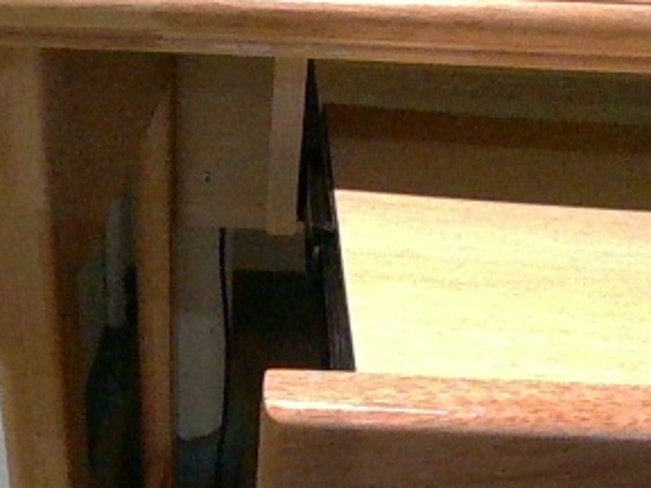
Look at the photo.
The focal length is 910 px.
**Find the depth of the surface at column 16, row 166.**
381 mm

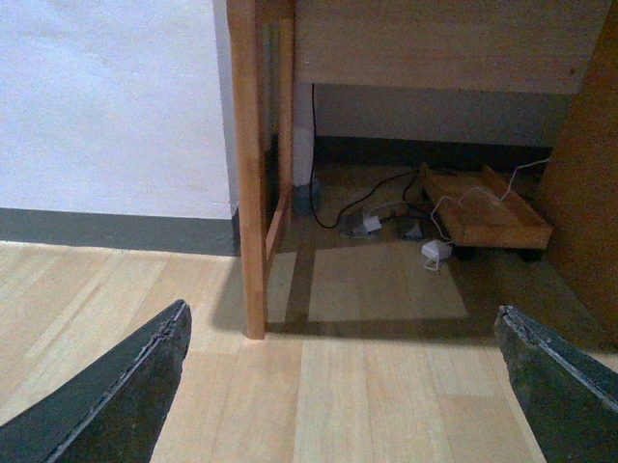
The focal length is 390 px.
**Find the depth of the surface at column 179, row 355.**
93 mm

